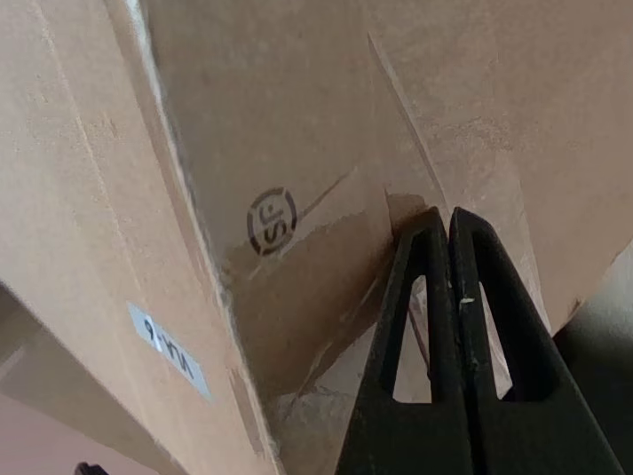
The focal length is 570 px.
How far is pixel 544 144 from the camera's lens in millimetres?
166

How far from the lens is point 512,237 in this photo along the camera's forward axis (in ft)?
0.547

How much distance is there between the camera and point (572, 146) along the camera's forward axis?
0.573ft

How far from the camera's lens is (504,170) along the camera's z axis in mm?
157
